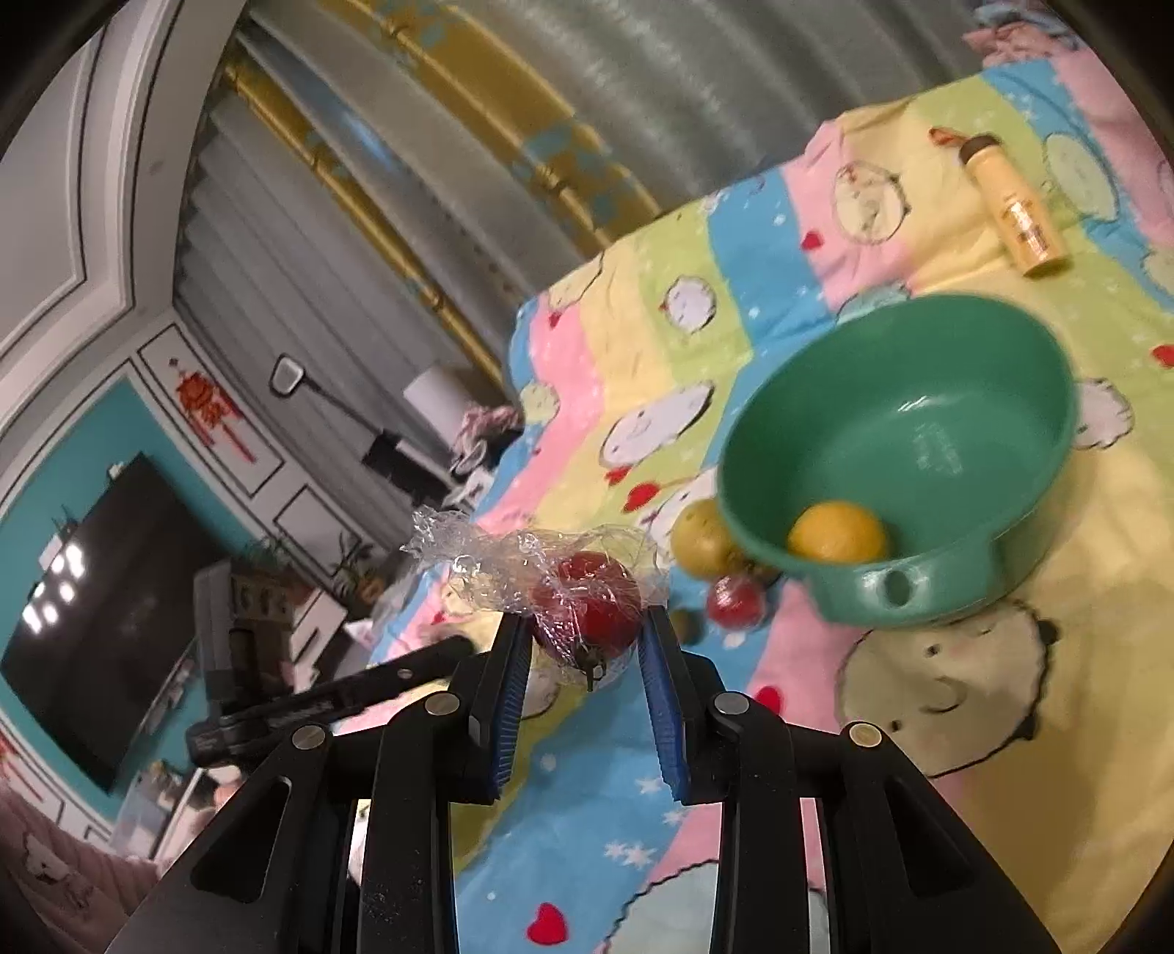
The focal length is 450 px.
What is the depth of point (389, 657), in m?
0.54
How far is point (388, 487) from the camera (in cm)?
203.3
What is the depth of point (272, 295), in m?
1.46
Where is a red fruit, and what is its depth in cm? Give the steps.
Position in the image: (735, 604)
Endpoints: (736, 574), (736, 630)
Span in pixels = 630 - 574 = 56 px
True span: about 3.1 cm
Distance = focal length * true span / span in pixels = 450 * 3.1 / 56 = 24.9 cm
